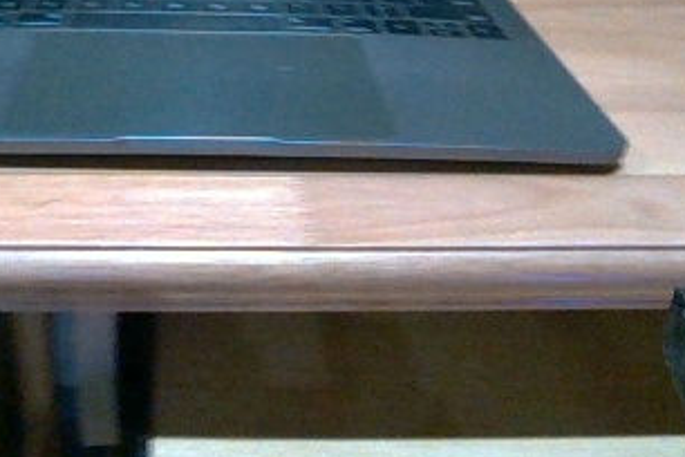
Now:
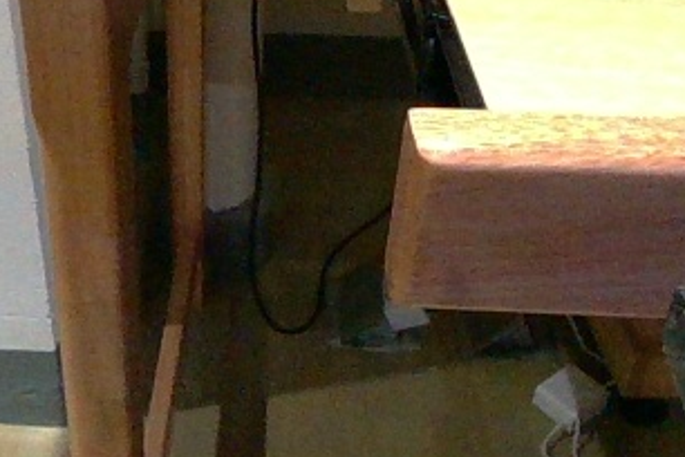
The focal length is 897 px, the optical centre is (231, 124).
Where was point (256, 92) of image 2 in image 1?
hidden
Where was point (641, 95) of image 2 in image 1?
out of view
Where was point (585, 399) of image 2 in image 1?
out of view
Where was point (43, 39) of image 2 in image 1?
out of view
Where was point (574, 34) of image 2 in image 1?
out of view
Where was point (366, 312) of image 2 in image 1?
out of view
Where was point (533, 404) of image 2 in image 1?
out of view
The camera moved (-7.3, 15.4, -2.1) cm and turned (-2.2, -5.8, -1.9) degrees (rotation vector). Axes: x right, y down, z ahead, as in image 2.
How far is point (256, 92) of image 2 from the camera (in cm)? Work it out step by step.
Match in image 1: hidden, so can't triangulate
Depth by eye ≈ 99.2 cm
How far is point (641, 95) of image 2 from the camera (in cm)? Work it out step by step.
Match in image 1: out of view, so can't triangulate
Depth by eye ≈ 25.2 cm
